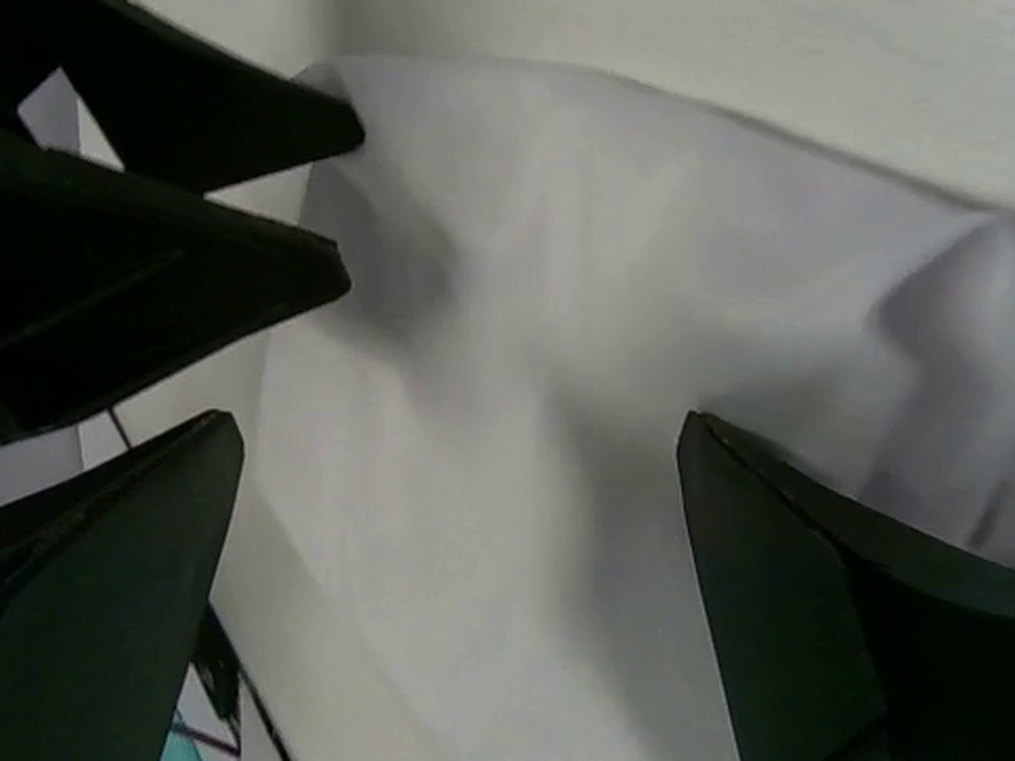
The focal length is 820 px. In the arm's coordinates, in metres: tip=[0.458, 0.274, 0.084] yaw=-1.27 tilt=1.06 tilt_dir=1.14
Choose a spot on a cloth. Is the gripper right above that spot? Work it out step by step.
Cloth: at (588, 254)
Where the gripper would land: (675, 373)
Error right in the picture ≈ -0.032 m
Error up in the picture ≈ 0.021 m
Picture right, in the arm's axes = (cos(yaw), sin(yaw)) = (cos(-1.27), sin(-1.27)) = (0.296, -0.955)
Picture up, in the arm's axes = (-sin(yaw), cos(yaw)) = (0.955, 0.296)
Move = error right × picture right + error up × picture up = -0.032 × (0.296, -0.955) + 0.021 × (0.955, 0.296) = (0.011, 0.037) m
Goal = tip + move = (0.458, 0.274) + (0.011, 0.037) = (0.469, 0.311) m
Distance to move = √(0.011² + 0.037²) = 0.039 m
Lined up (within 0.02 m)? 0.039 ≥ 0.02, so no
